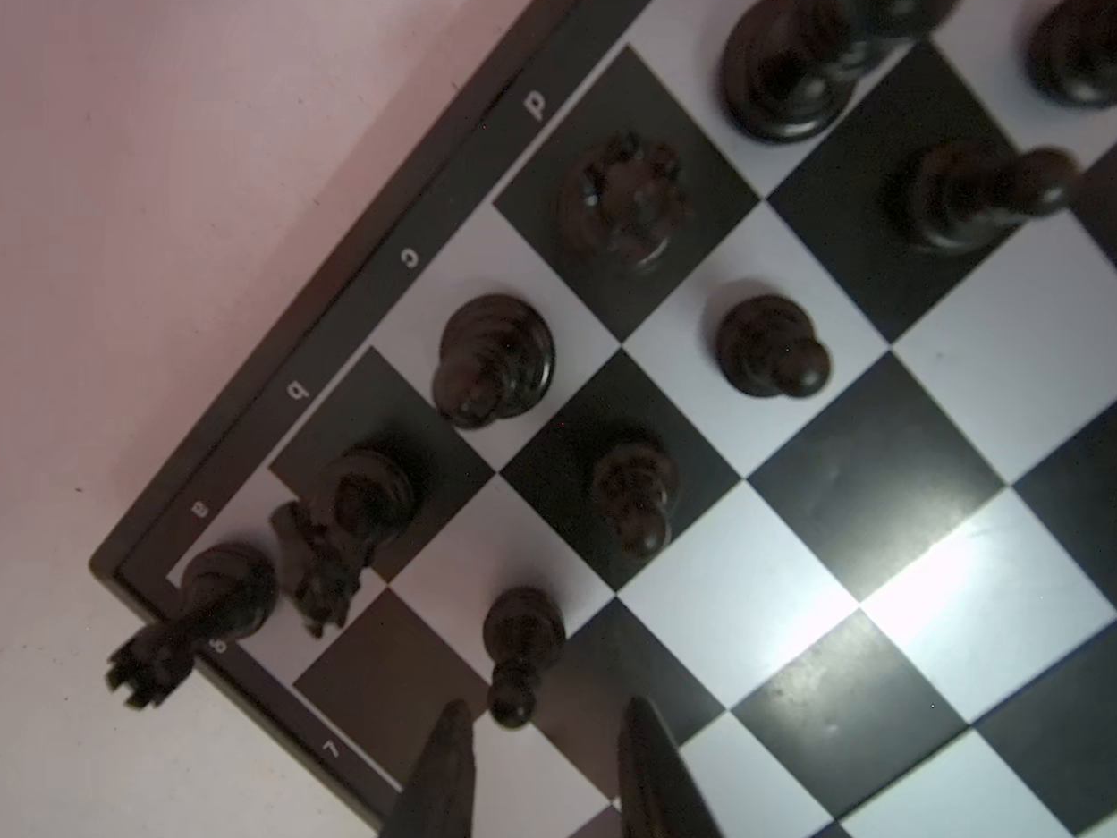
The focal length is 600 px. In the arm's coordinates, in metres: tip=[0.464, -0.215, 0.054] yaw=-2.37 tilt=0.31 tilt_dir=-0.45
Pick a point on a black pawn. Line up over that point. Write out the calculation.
Black pawn: pixel (519, 648)
Where the gripper would land: (535, 734)
Error right in the picture: about -0.004 m
Error up in the picture: about 0.008 m
Picture right, in the arm's axes = (cos(yaw), sin(yaw)) = (cos(-2.37), sin(-2.37)) = (-0.717, -0.697)
Picture up, in the arm's axes = (-sin(yaw), cos(yaw)) = (0.697, -0.717)
Move = error right * picture right + error up * picture up = -0.004 * (-0.717, -0.697) + 0.008 * (0.697, -0.717) = (0.008, -0.003) m
Goal = tip + move = (0.464, -0.215) + (0.008, -0.003) = (0.472, -0.218) m
Length of the move = sqrt(0.008^2 + (-0.003)^2) = 0.009 m
Lined up to begin with (within 0.02 m)? 0.009 < 0.02, so yes
